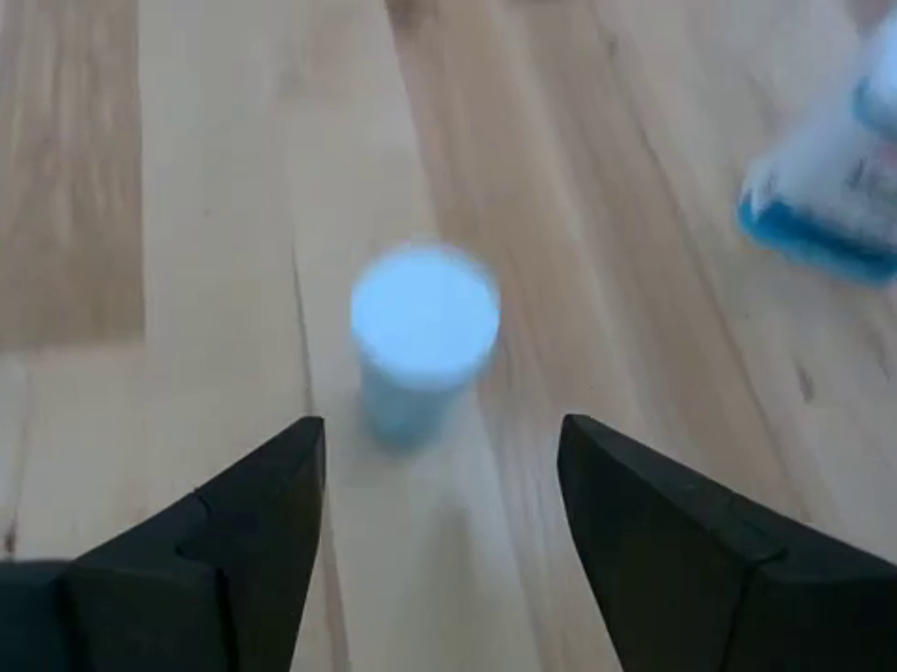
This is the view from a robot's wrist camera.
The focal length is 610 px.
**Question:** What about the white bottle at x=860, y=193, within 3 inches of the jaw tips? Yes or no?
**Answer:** No.

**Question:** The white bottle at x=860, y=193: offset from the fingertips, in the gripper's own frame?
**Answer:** 4.4 inches right, 1.5 inches up, 2.6 inches forward.

